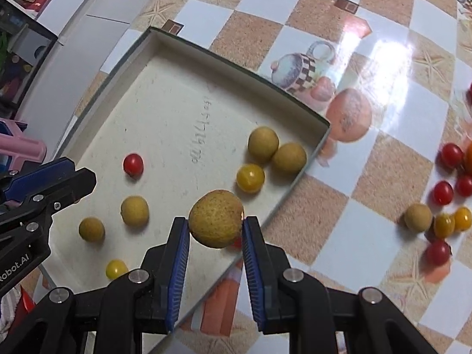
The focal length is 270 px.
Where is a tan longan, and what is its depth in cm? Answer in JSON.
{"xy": [215, 218], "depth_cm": 11.1}
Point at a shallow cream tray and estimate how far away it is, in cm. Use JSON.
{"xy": [177, 41], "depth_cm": 24.7}
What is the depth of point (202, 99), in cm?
25.0
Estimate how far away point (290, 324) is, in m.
0.065
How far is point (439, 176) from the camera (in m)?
0.173
